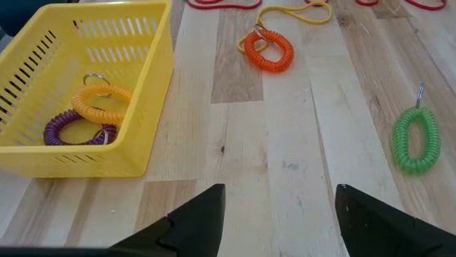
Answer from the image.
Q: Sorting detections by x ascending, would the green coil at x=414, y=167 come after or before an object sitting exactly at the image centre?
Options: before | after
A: after
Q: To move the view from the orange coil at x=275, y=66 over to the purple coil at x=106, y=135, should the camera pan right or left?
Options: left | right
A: left
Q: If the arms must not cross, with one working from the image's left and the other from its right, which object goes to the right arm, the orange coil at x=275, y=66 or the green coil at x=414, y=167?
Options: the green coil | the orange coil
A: the green coil
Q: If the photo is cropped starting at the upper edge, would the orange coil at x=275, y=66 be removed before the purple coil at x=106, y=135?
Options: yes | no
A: yes
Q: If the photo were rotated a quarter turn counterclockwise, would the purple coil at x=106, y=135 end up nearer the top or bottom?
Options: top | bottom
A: bottom
